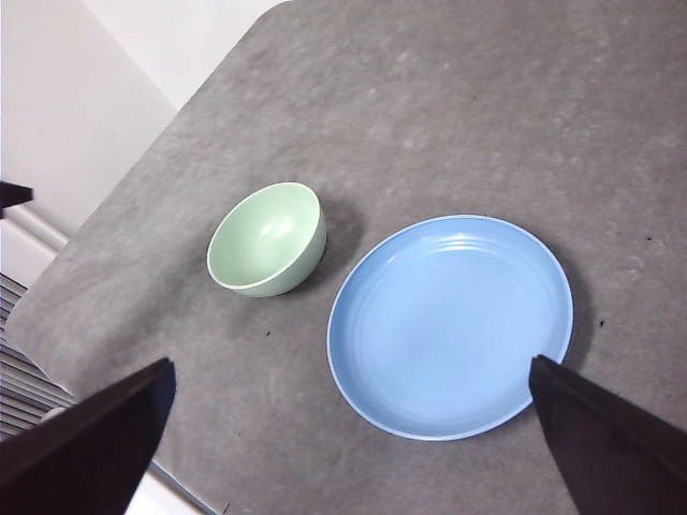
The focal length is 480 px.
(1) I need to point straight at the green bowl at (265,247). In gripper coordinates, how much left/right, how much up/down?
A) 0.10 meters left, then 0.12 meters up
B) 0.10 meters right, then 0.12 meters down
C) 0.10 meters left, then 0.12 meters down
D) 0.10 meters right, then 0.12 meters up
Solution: C) 0.10 meters left, then 0.12 meters down
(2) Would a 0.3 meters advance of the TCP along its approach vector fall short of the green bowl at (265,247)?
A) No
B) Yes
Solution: B) Yes
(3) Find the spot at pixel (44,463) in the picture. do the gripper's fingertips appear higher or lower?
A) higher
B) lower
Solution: A) higher
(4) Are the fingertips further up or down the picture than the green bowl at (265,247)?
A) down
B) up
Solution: A) down
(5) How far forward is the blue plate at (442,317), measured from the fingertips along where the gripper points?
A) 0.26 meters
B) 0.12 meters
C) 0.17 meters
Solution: A) 0.26 meters
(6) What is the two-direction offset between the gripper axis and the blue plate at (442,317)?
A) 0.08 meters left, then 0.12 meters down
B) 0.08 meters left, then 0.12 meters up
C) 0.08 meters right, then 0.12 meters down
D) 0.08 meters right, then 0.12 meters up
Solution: C) 0.08 meters right, then 0.12 meters down
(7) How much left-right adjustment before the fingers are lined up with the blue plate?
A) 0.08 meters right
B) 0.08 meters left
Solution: A) 0.08 meters right
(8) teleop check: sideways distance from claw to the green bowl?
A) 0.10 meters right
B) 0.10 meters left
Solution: B) 0.10 meters left
